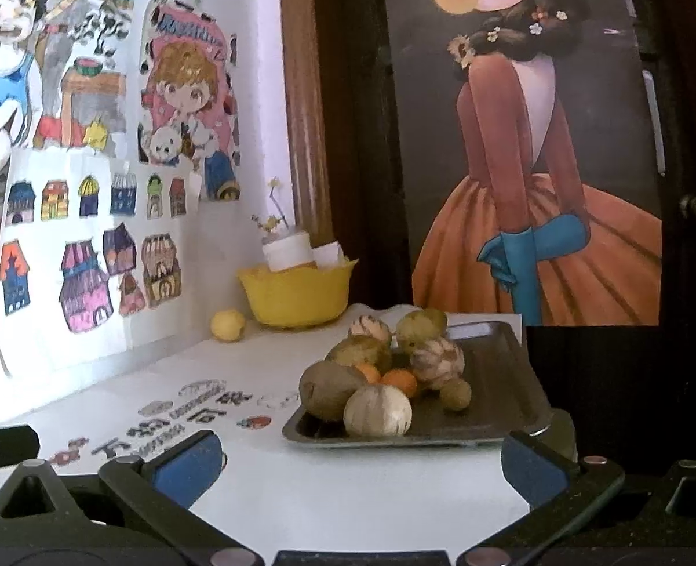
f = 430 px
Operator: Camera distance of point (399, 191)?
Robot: The depth is 100.4 centimetres.
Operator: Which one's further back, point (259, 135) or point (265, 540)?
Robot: Looks like point (259, 135).
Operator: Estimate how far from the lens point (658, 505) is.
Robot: It's about 5.7 centimetres away.
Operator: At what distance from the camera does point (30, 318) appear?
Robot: Around 39.7 centimetres.
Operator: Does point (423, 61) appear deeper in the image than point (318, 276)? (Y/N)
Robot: Y.
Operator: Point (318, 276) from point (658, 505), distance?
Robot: Just about 63.3 centimetres.
